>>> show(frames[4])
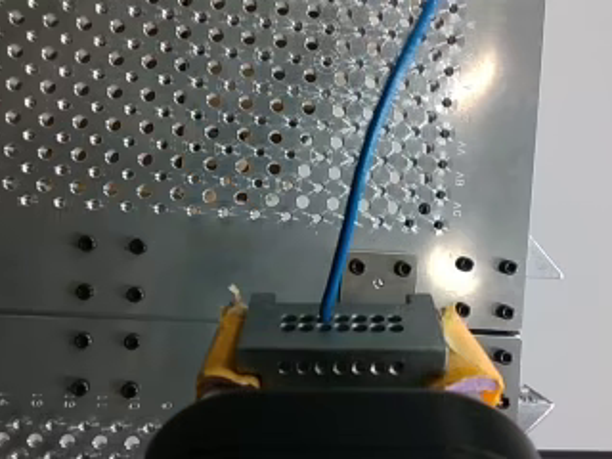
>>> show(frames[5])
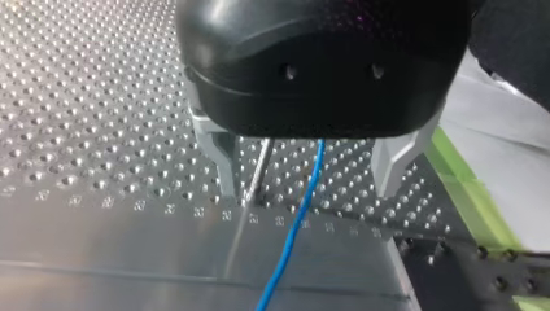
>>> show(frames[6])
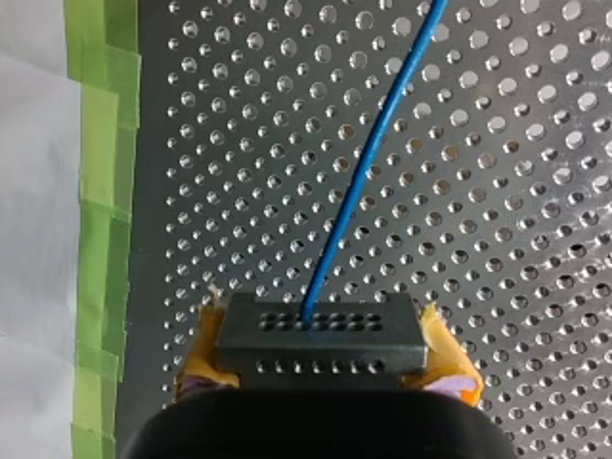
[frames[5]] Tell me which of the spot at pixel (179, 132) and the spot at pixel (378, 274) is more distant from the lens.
spot at pixel (179, 132)
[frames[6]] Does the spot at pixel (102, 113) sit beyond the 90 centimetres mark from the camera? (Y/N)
N
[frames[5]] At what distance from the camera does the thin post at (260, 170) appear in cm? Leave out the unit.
29.0
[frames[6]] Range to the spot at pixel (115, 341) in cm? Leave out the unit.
45.2
